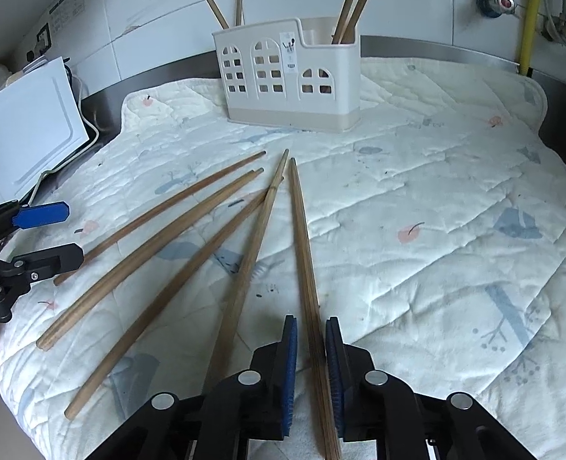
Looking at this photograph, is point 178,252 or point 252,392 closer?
point 252,392

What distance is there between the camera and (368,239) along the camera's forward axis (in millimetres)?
172

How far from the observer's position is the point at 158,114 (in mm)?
486

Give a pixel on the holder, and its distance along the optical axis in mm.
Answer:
(290,77), 294 mm

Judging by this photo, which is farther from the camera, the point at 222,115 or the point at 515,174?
the point at 222,115

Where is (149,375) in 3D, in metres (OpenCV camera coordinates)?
(-0.072, 0.073, 0.120)

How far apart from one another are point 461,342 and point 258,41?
0.349m

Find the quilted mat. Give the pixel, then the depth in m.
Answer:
(467, 227), 0.165 m

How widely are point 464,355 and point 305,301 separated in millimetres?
87

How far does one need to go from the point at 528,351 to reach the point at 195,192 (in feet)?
0.904

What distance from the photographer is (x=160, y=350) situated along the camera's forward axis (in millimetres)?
132

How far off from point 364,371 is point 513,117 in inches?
17.87

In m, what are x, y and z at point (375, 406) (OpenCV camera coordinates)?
(0.025, 0.049, 0.063)

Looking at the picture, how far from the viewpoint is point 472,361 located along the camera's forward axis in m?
0.099

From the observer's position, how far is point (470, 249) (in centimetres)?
15.1

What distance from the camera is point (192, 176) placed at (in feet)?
0.904

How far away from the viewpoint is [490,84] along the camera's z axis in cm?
28.7

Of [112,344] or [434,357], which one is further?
[112,344]

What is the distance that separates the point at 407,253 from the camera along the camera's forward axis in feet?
0.517
